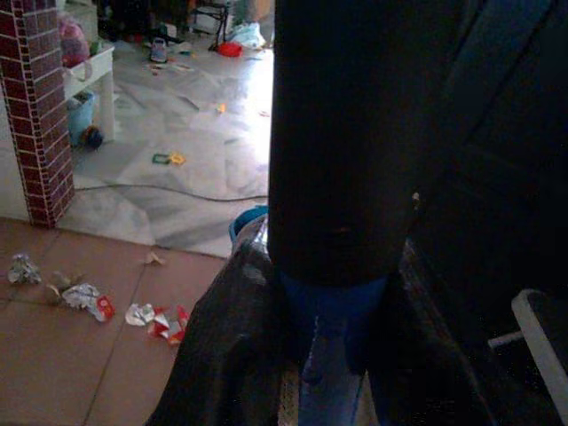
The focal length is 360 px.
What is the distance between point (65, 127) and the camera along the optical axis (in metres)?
1.114

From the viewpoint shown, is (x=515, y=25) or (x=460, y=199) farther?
(x=460, y=199)

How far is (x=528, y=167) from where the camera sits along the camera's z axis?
35.50 inches

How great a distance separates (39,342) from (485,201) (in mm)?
1190

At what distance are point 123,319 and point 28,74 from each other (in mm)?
663

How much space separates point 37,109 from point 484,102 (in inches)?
44.60

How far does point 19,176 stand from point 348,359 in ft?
4.173

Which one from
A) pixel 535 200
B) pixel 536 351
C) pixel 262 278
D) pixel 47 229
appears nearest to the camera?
pixel 262 278

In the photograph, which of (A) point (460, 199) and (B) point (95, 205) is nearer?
(A) point (460, 199)

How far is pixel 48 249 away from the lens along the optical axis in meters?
1.100

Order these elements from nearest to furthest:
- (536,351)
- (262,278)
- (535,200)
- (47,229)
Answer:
(262,278), (536,351), (535,200), (47,229)

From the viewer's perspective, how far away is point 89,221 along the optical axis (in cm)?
122.7

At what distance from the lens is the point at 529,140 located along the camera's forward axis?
34.62 inches

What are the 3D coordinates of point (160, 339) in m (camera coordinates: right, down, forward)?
(-0.329, 0.349, 0.962)

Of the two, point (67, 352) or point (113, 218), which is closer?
point (67, 352)

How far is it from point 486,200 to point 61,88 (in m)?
1.233

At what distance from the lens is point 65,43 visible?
116.1 cm

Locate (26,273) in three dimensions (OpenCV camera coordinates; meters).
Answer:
(-0.700, 0.179, 0.984)

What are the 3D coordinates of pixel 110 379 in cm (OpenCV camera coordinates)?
(-41.2, 40.7, 85.9)

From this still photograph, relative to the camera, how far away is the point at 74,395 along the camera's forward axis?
32.24 inches

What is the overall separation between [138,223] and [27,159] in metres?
0.385

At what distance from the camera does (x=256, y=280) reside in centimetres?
6.3

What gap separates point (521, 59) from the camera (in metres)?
0.820
